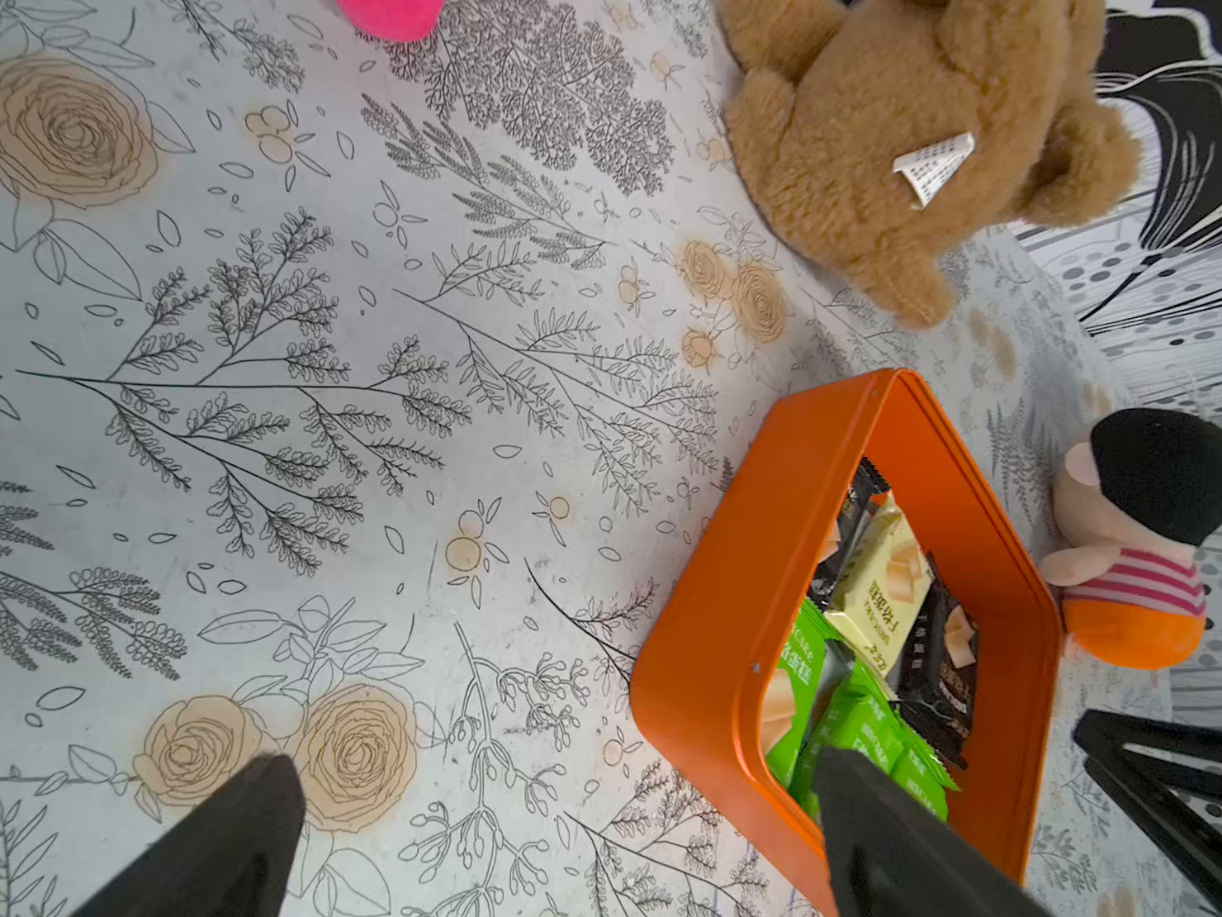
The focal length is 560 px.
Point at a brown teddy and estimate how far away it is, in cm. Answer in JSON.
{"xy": [917, 132], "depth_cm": 23.7}
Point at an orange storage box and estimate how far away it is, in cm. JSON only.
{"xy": [711, 648], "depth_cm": 20.2}
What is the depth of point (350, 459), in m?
0.18
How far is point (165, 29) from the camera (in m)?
0.17
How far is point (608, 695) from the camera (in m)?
0.22
